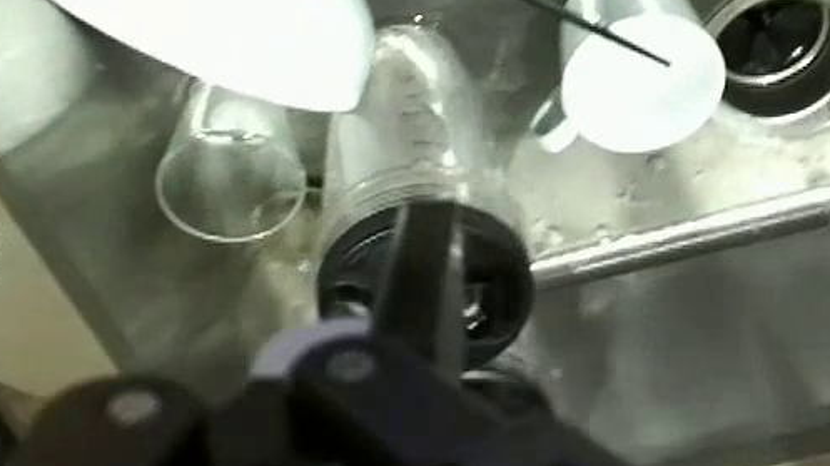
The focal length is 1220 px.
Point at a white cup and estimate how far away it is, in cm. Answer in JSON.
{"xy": [633, 106], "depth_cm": 65.6}
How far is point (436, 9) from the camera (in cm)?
68.0
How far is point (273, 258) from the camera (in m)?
0.69
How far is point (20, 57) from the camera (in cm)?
54.6
